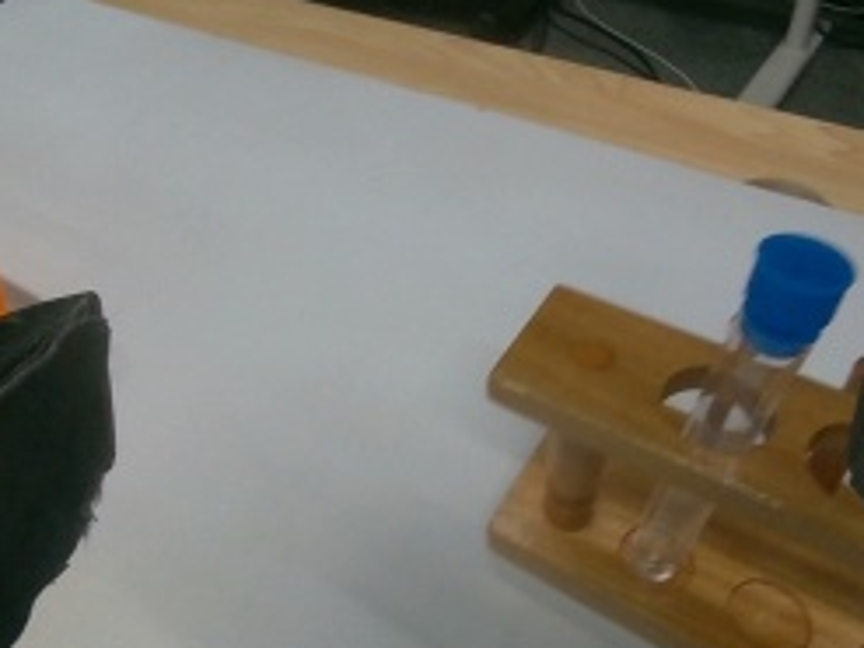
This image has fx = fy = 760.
Does the part of the small wooden tube stand @ (806, 607) fall inside the left half of the frame?
A: no
B: yes
A
Of the two sideways gaps around the blue cap @ (802, 278), is the gap to the left border the larger one?
A: no
B: yes
B
